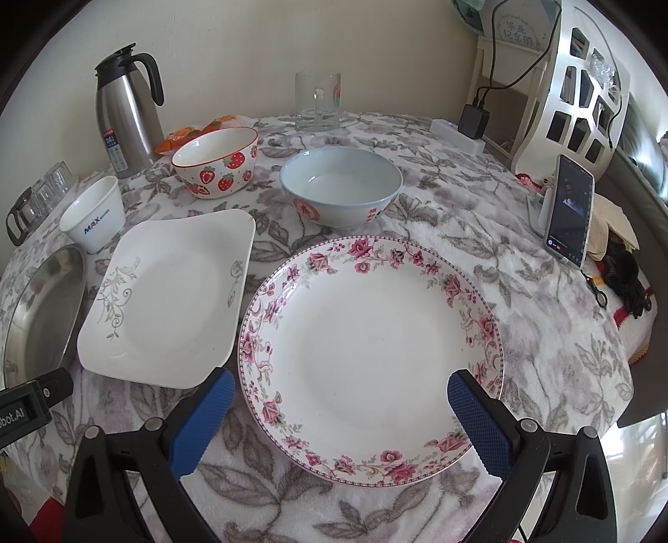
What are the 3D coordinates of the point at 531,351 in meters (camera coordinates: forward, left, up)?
(0.181, -0.175, -0.052)

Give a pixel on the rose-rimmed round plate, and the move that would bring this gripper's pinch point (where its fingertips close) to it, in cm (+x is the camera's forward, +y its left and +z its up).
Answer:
(372, 355), offset (4.9, -2.3, -0.7)

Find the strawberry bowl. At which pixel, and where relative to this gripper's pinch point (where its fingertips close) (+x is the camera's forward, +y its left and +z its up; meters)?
(217, 167), offset (0.101, 0.133, 0.174)

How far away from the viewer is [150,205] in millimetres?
278

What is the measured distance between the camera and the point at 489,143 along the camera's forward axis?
1.486 ft

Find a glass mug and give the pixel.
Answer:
[317,102]

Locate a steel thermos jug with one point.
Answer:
(125, 104)

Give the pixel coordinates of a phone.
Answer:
(567, 209)

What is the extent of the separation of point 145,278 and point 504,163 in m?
0.631

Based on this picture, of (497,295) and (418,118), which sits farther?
(418,118)

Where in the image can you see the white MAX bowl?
(94, 215)

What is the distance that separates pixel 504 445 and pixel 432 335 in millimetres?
134

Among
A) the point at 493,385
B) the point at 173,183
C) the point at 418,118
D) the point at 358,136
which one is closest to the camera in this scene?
the point at 493,385

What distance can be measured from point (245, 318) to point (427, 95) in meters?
0.683

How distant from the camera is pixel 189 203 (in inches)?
10.82

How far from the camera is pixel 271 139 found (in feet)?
1.202

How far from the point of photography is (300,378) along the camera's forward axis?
6.54 inches

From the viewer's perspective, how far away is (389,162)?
236mm

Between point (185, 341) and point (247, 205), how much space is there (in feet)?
0.560

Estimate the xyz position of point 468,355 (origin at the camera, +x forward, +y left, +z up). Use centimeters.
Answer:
(17.3, -9.8, -4.6)

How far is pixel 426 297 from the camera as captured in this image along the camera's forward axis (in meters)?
0.202

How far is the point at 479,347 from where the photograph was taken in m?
0.170
